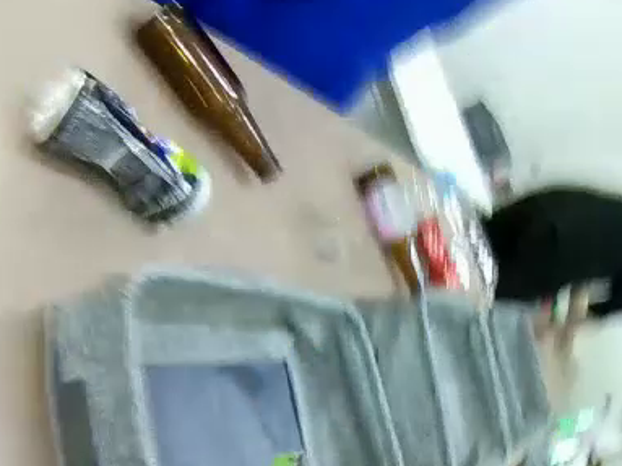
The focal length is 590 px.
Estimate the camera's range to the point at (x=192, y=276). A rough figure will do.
33 cm
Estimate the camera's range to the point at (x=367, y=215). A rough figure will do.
84 cm
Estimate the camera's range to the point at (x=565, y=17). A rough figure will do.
244 cm
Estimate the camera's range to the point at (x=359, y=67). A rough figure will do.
81 cm
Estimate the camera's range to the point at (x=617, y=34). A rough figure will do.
254 cm
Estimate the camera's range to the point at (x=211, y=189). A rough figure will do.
53 cm
